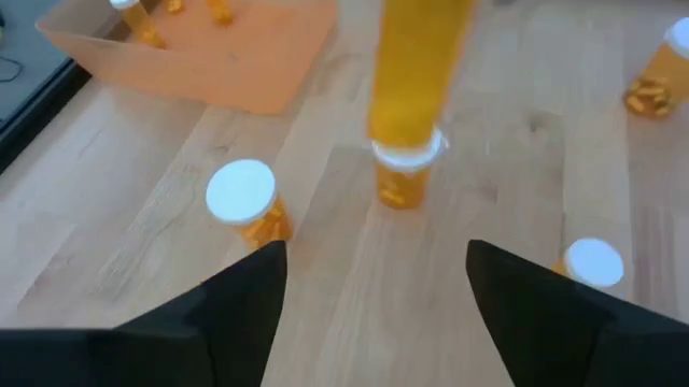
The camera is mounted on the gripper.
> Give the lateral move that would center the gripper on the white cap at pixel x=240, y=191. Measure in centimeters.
left 7.7 cm
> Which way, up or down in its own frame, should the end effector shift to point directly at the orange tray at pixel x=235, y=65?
up
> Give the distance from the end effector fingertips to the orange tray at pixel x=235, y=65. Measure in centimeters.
23.7 cm
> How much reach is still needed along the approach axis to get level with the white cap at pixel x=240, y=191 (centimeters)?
10.7 cm
